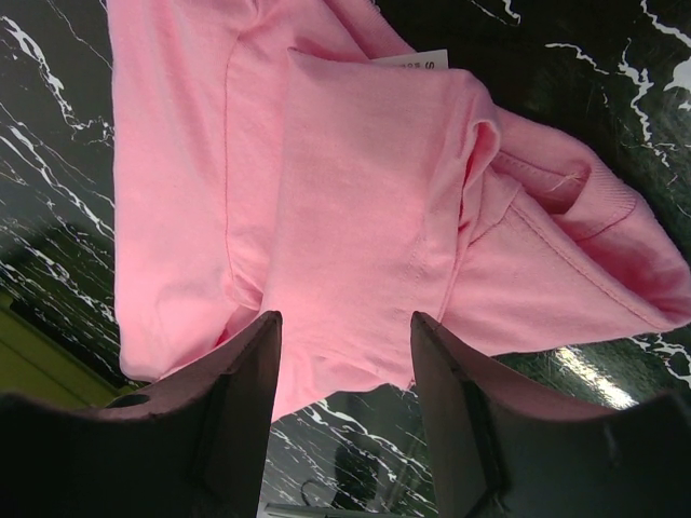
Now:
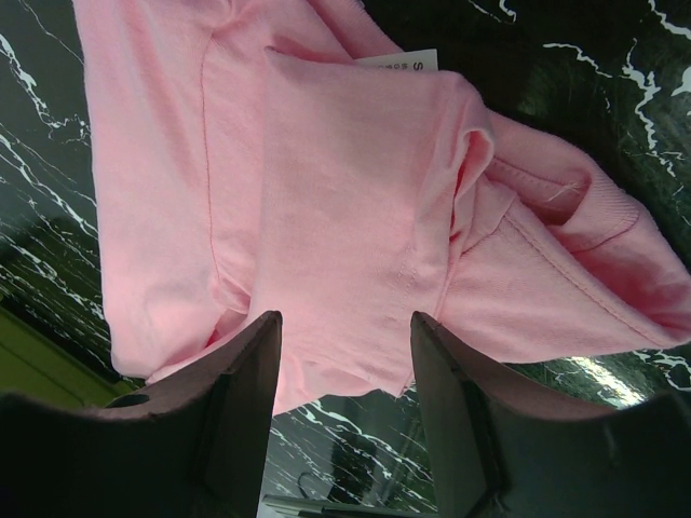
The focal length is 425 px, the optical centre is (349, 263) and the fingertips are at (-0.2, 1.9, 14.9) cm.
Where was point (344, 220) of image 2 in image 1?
[357, 213]
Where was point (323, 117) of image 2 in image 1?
[340, 112]
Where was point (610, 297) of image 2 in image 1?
[611, 281]
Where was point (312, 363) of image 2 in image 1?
[321, 358]
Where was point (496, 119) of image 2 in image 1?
[502, 114]
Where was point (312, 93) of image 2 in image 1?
[331, 90]
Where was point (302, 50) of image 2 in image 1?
[322, 50]
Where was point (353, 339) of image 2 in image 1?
[362, 332]
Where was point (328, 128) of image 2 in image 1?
[345, 124]
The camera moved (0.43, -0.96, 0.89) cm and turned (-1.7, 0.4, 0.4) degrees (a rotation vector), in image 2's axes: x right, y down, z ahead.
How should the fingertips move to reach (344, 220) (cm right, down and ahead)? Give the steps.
In image 1: (357, 213)
Lens distortion: small
Corrected for the turn = (357, 213) rotated by (1.7, -0.4, -0.4) degrees = (354, 200)
Disparity in y = 200 - 220 = -20 px
Pixels from centre = 200 - 263 = -63 px
Depth = (focal length * move down - pixels from centre * move ahead) / disparity = (425 * (-0.96) - (-63) * 0.89) / (-20) = (-408 - (-56.07)) / (-20) = -351.93 / (-20) = 17.6 cm
Right of the camera = (x - centre x) * depth / focal length = (344 - 349) * 17.6 / 425 = -0.2 cm
Down from the camera = (y - centre y) * depth / focal length = (220 - 263) * 17.6 / 425 = -1.8 cm
From the fingertips = (right, down, depth) - fingertips = (-0.2, -1.8, 17.6) - (-0.2, 1.9, 14.9) = (0.0, -3.7, 2.7) cm
Is that point where the fingertips would close? no
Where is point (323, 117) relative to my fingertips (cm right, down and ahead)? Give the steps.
In image 1: (340, 112)
Lens distortion: small
Corrected for the turn = (340, 112) rotated by (1.7, -0.4, -0.4) degrees = (336, 98)
Disparity in y = 98 - 117 = -19 px
Pixels from centre = 98 - 263 = -165 px
Depth = (focal length * move down - pixels from centre * move ahead) / disparity = (425 * (-0.96) - (-165) * 0.89) / (-19) = (-408 - (-146.85)) / (-19) = -261.15 / (-19) = 13.7 cm
Right of the camera = (x - centre x) * depth / focal length = (323 - 349) * 13.7 / 425 = -0.8 cm
Down from the camera = (y - centre y) * depth / focal length = (117 - 263) * 13.7 / 425 = -4.7 cm
From the fingertips = (right, down, depth) - fingertips = (-0.8, -4.7, 13.7) - (-0.2, 1.9, 14.9) = (-0.6, -6.6, -1.2) cm
Is that point where the fingertips would close? no
